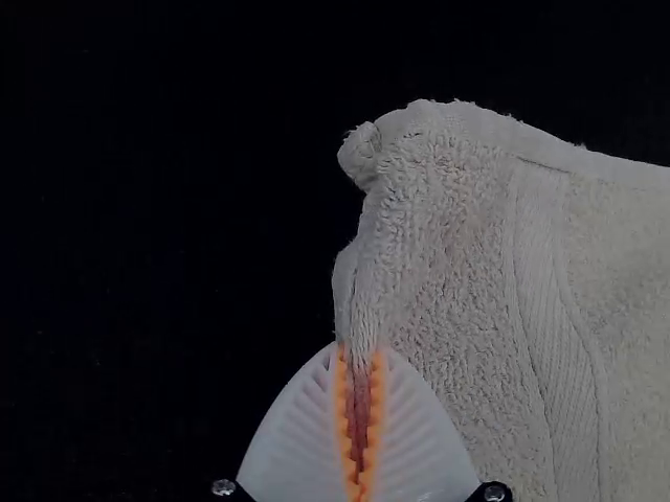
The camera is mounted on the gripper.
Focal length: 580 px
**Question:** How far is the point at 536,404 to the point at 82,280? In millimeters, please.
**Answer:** 141

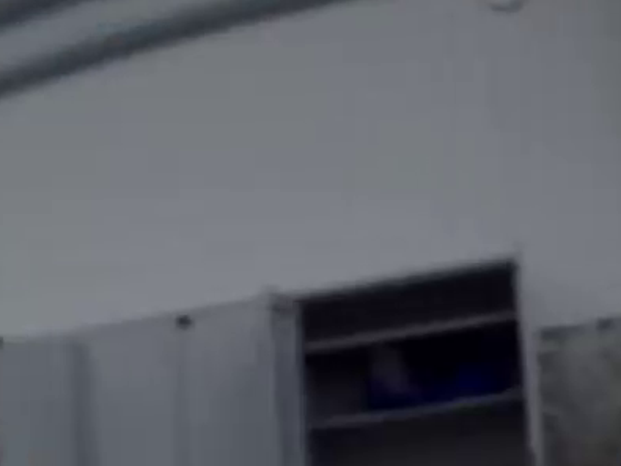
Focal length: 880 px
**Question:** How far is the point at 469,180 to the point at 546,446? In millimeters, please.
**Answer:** 1272

